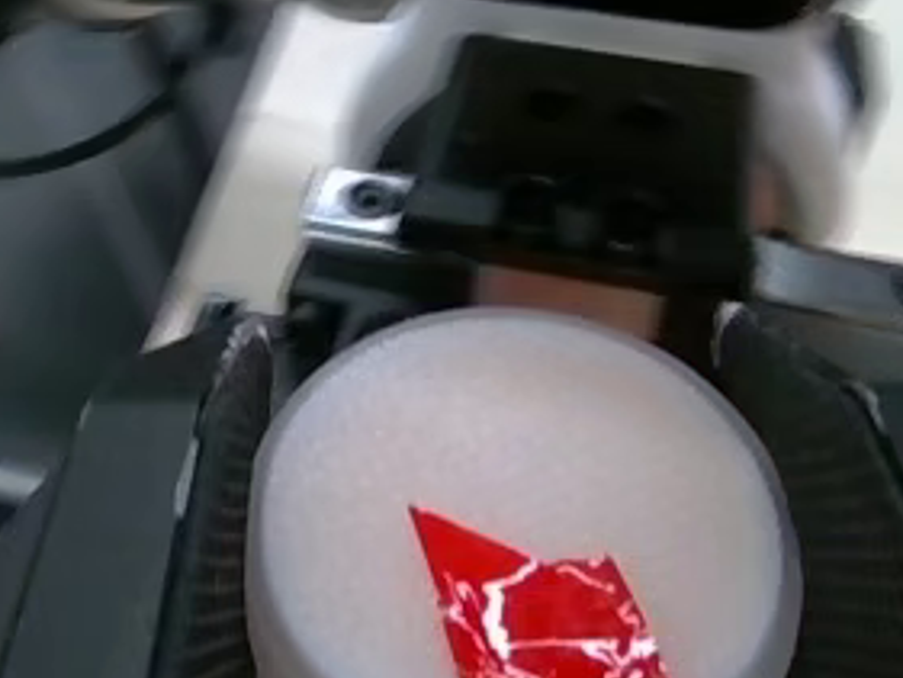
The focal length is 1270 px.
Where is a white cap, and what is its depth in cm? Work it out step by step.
Position in the image: (522, 599)
Endpoints: (249, 618), (795, 618)
Apparent size = 795 - 249 = 546 px
Real size ≈ 3.3 cm
Distance = focal length * real size / apparent size = 1270 * 3.3 / 546 = 7.7 cm
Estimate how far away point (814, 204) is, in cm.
16.0
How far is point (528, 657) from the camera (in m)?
0.074
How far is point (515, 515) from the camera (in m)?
0.081
